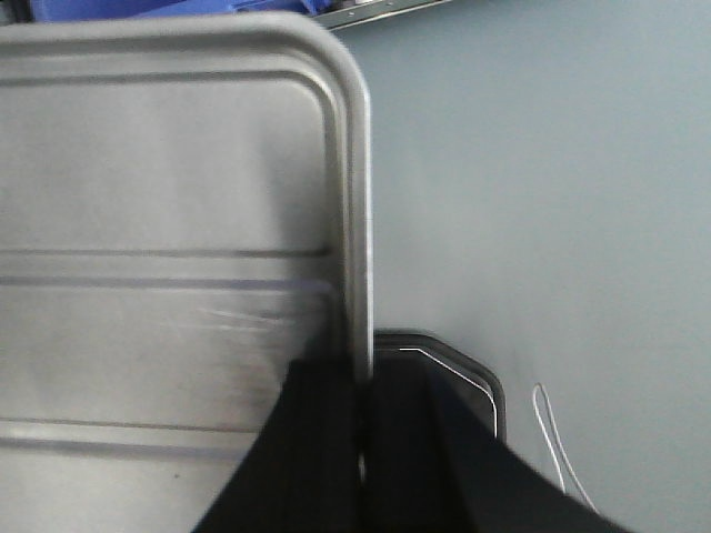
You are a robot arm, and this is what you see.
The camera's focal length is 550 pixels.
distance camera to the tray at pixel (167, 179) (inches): 4.6
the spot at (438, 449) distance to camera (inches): 3.2
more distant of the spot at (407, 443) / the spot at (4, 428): spot at (4, 428)
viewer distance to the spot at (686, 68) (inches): 35.5
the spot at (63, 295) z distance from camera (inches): 5.3
